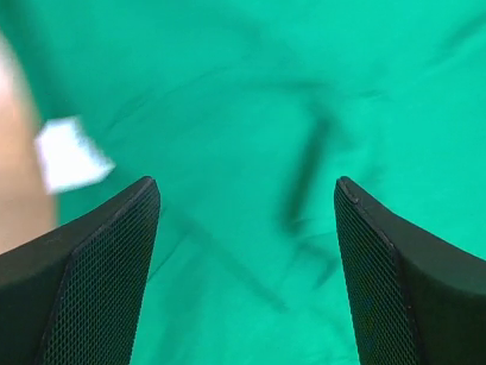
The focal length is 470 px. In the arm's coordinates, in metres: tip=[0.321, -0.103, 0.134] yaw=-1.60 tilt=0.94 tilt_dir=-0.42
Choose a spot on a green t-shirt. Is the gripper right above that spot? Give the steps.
Green t-shirt: at (446, 63)
Going straight down, the gripper lands at: (154, 152)
Gap right in the picture ~ 0.224 m
Gap up in the picture ~ 0.058 m
Picture right, in the arm's axes = (cos(yaw), sin(yaw)) = (cos(-1.60), sin(-1.60)) = (-0.029, -1.000)
Picture up, in the arm's axes = (-sin(yaw), cos(yaw)) = (1.000, -0.029)
Move = gap right * picture right + gap up * picture up = 0.224 * (-0.029, -1.000) + 0.058 * (1.000, -0.029) = (0.052, -0.226) m
Target = tip + move = (0.321, -0.103) + (0.052, -0.226) = (0.373, -0.329) m
Distance to move = sqrt(0.052**2 + (-0.226)**2) = 0.232 m
Lined up (within 0.02 m)? 0.232 >= 0.02, so no
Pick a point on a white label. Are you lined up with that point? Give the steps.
White label: at (74, 164)
Going straight down, the gripper lands at: (154, 152)
Gap right in the picture ~ -0.041 m
Gap up in the picture ~ -0.004 m
Picture right, in the arm's axes = (cos(yaw), sin(yaw)) = (cos(-1.60), sin(-1.60)) = (-0.029, -1.000)
Picture up, in the arm's axes = (-sin(yaw), cos(yaw)) = (1.000, -0.029)
Move = gap right * picture right + gap up * picture up = -0.041 * (-0.029, -1.000) + (-0.004) * (1.000, -0.029) = (-0.003, 0.041) m
Target = tip + move = (0.321, -0.103) + (-0.003, 0.041) = (0.318, -0.062) m
Distance to move = sqrt((-0.003)**2 + 0.041**2) = 0.041 m
Lined up (within 0.02 m)? 0.041 >= 0.02, so no
